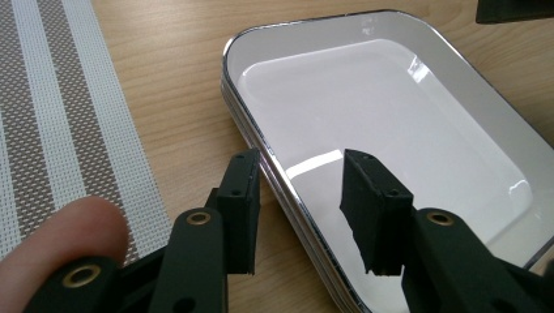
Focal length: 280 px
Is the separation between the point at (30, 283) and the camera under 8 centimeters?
Yes.
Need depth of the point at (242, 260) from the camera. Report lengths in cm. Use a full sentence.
The point at (242, 260) is at a depth of 7.5 centimeters.
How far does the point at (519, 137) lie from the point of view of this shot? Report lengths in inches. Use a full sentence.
Seen from the camera, the point at (519, 137) lies at a depth of 6.8 inches.
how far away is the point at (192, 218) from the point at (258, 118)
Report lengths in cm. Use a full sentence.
Measured in 3D, the distance from the point at (258, 118) to the point at (192, 218) is 9.0 centimeters.
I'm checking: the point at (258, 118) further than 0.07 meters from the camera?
Yes.
